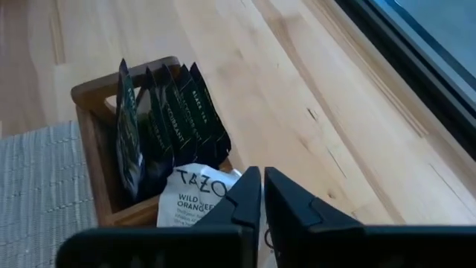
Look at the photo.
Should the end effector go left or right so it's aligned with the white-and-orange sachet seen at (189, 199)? From what I can see, left.
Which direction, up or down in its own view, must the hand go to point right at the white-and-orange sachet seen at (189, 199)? Down from the camera's view.
